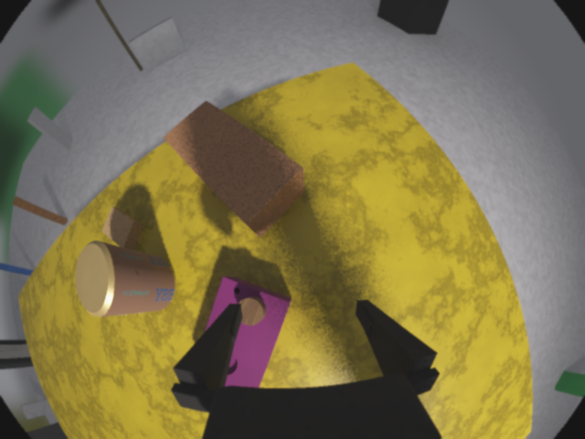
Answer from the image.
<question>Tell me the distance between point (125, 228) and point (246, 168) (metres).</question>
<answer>0.20</answer>
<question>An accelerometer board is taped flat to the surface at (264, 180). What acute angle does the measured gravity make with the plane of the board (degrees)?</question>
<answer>90</answer>
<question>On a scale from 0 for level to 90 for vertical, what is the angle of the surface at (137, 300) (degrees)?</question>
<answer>90</answer>
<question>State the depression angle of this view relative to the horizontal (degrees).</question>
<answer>74</answer>
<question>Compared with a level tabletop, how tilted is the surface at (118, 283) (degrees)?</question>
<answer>88</answer>
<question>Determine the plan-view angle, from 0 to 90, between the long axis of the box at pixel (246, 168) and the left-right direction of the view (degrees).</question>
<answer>43</answer>
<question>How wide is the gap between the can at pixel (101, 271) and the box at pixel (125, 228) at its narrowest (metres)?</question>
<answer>0.03</answer>
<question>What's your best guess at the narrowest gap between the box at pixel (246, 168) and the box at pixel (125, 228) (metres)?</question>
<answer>0.11</answer>
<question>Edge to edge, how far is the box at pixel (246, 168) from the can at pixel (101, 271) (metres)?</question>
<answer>0.11</answer>
